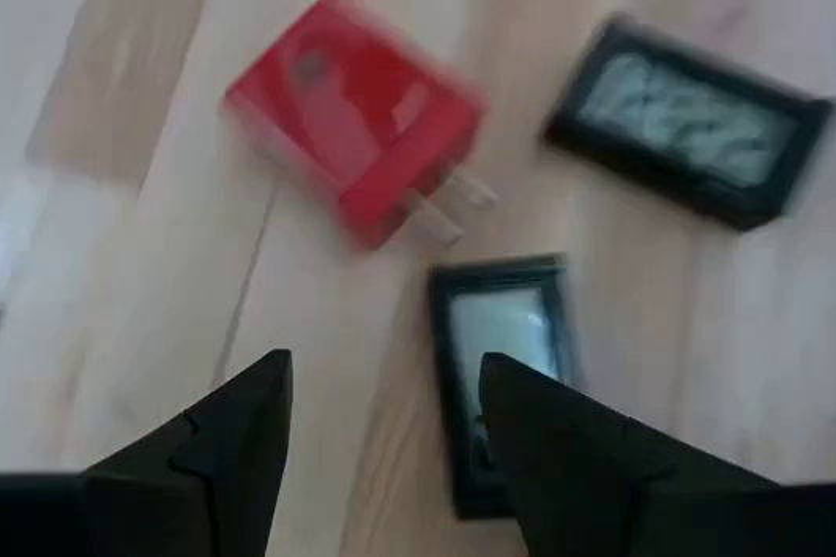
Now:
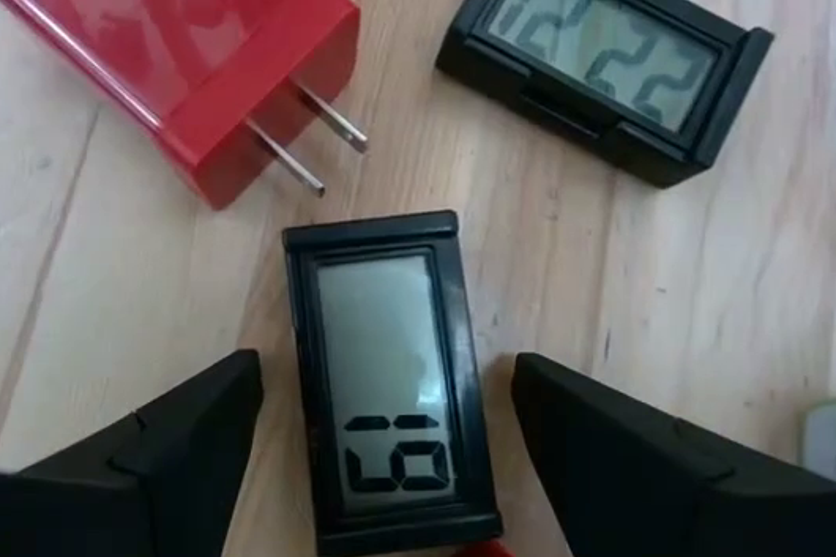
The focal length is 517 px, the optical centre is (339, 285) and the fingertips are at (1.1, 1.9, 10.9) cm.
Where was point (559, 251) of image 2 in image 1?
[651, 285]
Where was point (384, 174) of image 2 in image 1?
[499, 225]
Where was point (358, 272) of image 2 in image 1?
[485, 300]
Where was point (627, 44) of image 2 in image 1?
[708, 115]
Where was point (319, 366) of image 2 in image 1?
[455, 373]
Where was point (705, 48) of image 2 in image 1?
[779, 116]
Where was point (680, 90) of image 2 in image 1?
[758, 151]
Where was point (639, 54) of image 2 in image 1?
[720, 123]
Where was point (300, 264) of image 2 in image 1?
[440, 293]
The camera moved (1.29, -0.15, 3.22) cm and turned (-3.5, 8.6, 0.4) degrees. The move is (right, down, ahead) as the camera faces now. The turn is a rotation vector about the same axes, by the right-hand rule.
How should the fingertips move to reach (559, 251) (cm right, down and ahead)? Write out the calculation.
In image 1: (651, 285)
Lens distortion: small
Without the rotation = (651, 285) rotated by (3.5, -8.6, -0.4) degrees = (554, 253)
Shift in x = 554 - 559 = -5 px, too small to triangulate
Estimated depth ≈ 11.2 cm
Right of the camera = (x - centre x) × depth / focal length = (559 - 339) × 11.2 / 517 = 4.8 cm
Down from the camera = (y - centre y) × depth / focal length = (251 - 285) × 11.2 / 517 = -0.7 cm
Offset = (right, down, depth) - fingertips = (4.8, -0.7, 11.2) - (1.1, 1.9, 10.9) = (3.7, -2.6, 0.3) cm
Would closing now pinch that exact spot? no
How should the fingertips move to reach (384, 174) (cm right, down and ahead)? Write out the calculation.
In image 1: (499, 225)
Lens distortion: small
Without the rotation = (499, 225) rotated by (3.5, -8.6, -0.4) degrees = (418, 194)
Shift in x = 418 - 384 = 34 px
Pixels from centre = 418 - 339 = 79 px
Depth = (focal length × move right - pixels from centre × move ahead) / shift = (517 × 1.29 - 79 × 3.22) / 34 = (666.93 - 254.38) / 34 = 412.55 / 34 = 12.1 cm
Right of the camera = (x - centre x) × depth / focal length = (384 - 339) × 12.1 / 517 = 1.1 cm
Down from the camera = (y - centre y) × depth / focal length = (174 - 285) × 12.1 / 517 = -2.6 cm
Offset = (right, down, depth) - fingertips = (1.1, -2.6, 12.1) - (1.1, 1.9, 10.9) = (0.0, -4.5, 1.2) cm
Would closing now pinch that exact spot? no
